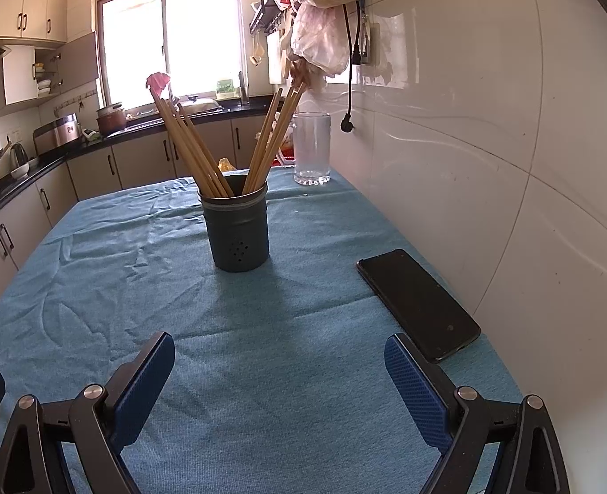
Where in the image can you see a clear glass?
(312, 147)

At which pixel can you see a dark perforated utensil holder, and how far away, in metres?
[238, 230], 0.297 metres

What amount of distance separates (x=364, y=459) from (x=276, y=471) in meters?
0.06

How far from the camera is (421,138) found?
47.6cm

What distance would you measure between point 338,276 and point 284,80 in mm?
1499

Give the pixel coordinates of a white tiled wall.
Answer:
(506, 136)

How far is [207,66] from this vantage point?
1.63 meters

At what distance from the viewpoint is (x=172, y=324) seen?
0.25 metres

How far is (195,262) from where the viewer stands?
1.136ft

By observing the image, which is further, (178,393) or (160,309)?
(160,309)

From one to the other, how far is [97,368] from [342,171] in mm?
863

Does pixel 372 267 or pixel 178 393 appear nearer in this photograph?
pixel 178 393

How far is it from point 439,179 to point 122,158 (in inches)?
63.07

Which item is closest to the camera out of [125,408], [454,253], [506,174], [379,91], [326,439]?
[125,408]

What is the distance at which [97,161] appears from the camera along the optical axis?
1235 mm

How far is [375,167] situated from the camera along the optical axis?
677mm

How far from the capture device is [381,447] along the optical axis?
0.516 feet

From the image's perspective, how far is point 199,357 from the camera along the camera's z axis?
224 mm

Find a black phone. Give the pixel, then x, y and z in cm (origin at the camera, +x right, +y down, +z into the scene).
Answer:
(418,302), at (12.5, 5.8, 27.4)

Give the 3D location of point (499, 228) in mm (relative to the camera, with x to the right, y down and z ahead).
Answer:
(296, -30, 332)

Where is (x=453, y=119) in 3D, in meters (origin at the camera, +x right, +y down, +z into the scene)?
(0.258, -0.216, 0.377)
